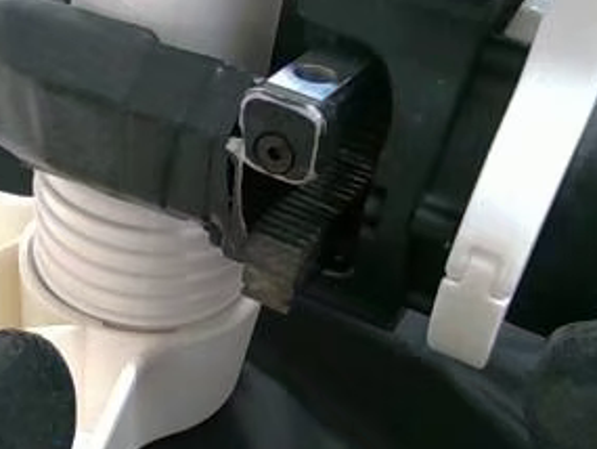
Query: Now determine: the spot at x=187, y=374 or the spot at pixel x=413, y=30, which is farther from the camera?
Result: The spot at x=187, y=374.
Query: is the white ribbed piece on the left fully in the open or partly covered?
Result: it's partly covered by a dark part lying across it.
Query: Okay, the spot at pixel x=225, y=447 versus the spot at pixel x=147, y=13: which one's closer to the camera?
Result: The spot at pixel x=147, y=13.
Query: How far does the camera sit from the spot at pixel x=384, y=131?
Result: Roughly 11.4 cm.
Query: Does the spot at pixel x=237, y=156 or the spot at pixel x=65, y=275 sit farther from the camera?
Result: The spot at pixel x=65, y=275.
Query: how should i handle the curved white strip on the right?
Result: hold it gently and don't bend it hard, since it looks thin and could snap.
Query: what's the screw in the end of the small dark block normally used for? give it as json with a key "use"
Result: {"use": "fastening parts together"}
